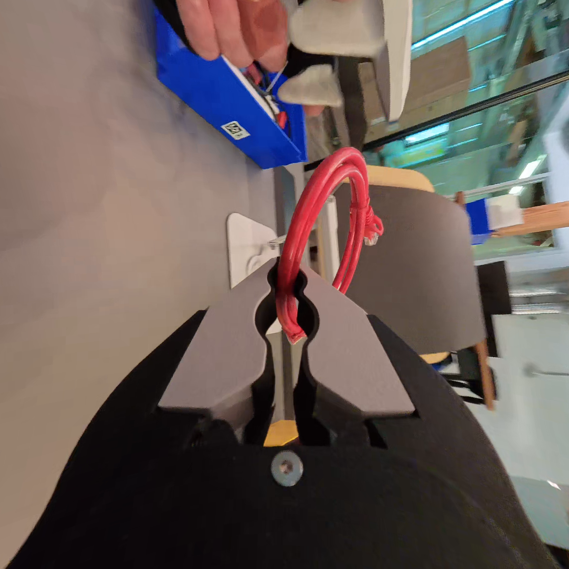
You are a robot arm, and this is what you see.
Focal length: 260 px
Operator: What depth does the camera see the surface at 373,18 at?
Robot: About 13.1 cm.
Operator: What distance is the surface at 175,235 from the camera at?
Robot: About 36.0 cm.
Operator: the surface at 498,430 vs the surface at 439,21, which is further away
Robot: The surface at 439,21.
